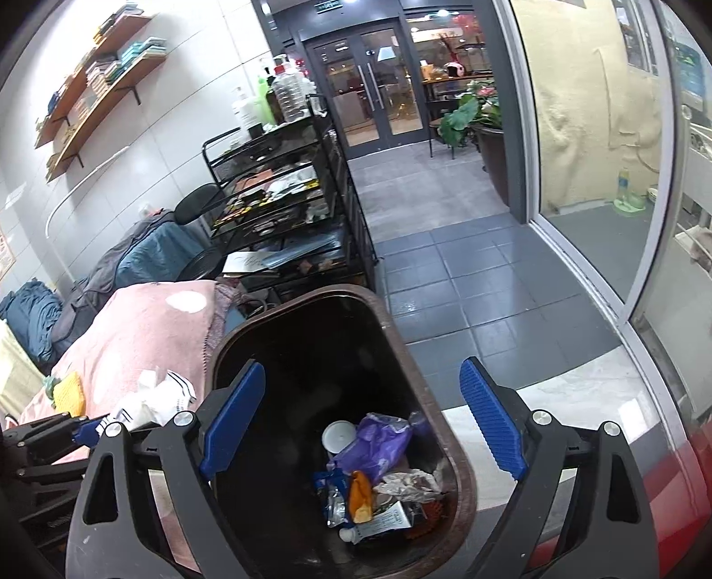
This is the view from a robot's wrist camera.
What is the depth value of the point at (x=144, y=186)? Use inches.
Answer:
44.4 in
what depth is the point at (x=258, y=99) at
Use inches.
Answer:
26.6 in
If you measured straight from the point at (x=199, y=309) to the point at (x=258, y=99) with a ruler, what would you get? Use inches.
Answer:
27.3 in
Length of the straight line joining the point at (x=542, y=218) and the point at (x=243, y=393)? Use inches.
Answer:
60.3 in
